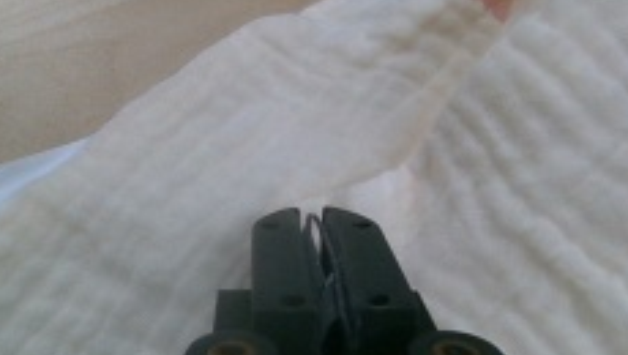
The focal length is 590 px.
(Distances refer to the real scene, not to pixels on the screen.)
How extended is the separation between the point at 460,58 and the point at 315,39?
0.037 m

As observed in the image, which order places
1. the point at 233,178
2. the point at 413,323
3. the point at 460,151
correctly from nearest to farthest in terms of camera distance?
the point at 413,323 → the point at 233,178 → the point at 460,151

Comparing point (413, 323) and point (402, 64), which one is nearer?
point (413, 323)

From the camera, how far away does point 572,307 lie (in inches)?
4.21

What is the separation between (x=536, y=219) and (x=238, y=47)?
0.077 metres

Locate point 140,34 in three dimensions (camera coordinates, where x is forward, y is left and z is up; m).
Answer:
(0.147, 0.043, 0.035)

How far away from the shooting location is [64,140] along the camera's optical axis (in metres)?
0.125

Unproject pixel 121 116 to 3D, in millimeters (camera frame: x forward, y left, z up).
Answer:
(128, 42, 13)

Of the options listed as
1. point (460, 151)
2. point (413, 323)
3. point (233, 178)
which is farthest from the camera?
point (460, 151)

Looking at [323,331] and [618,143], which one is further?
[618,143]

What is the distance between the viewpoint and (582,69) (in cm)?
16.1

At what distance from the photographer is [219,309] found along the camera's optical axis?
0.270 feet

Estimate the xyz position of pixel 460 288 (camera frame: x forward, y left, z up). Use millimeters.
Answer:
(105, -25, -20)

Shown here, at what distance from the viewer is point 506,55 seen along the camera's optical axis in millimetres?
159

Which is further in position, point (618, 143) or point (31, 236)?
point (618, 143)

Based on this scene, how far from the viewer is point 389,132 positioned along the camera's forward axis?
0.131 meters

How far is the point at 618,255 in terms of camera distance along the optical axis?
0.391 feet

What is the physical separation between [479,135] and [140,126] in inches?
2.87

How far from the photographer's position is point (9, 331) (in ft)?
0.273

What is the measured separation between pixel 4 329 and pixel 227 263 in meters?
0.036

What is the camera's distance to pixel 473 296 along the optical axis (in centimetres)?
10.5
